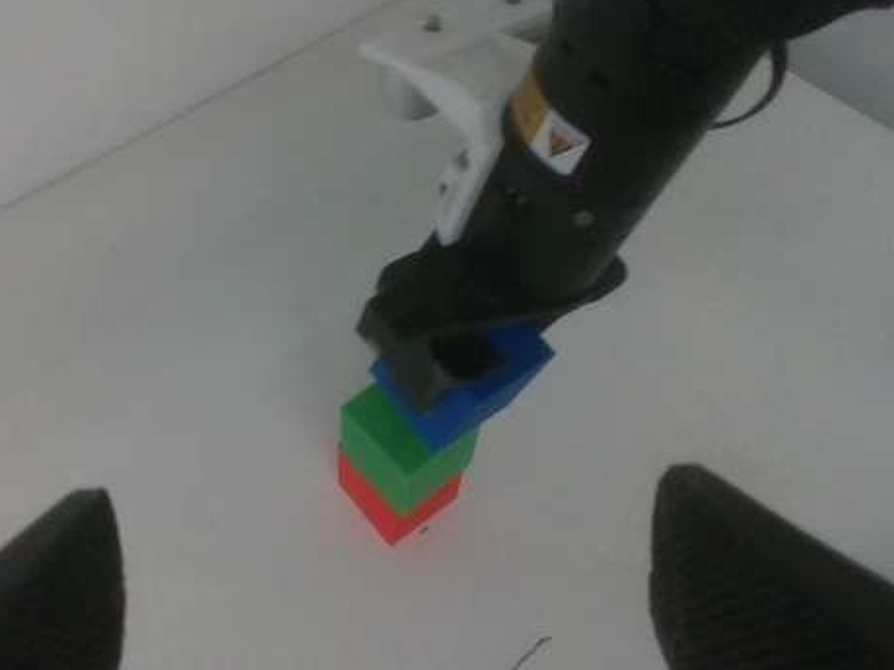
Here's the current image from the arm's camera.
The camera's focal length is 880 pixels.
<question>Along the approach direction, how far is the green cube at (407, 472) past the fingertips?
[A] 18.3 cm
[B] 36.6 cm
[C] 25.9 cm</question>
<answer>[C] 25.9 cm</answer>
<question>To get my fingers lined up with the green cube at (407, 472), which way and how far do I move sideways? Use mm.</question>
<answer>16 mm right.</answer>
